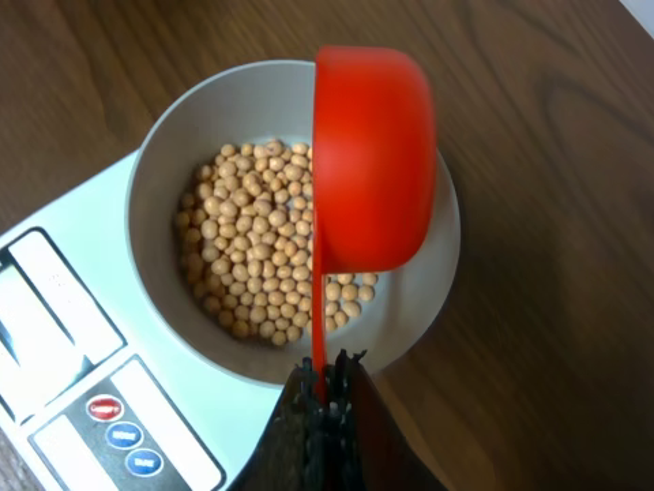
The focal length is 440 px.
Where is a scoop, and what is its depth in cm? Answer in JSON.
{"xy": [375, 134], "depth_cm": 9.9}
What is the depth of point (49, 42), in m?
0.239
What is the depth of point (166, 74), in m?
0.249
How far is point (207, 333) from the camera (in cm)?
16.4
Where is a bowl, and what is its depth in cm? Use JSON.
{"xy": [247, 107], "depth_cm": 17.6}
